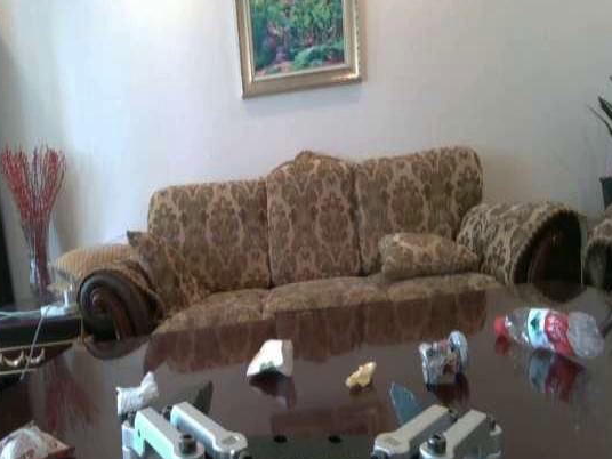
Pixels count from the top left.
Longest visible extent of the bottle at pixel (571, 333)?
Looks like 21.4cm.

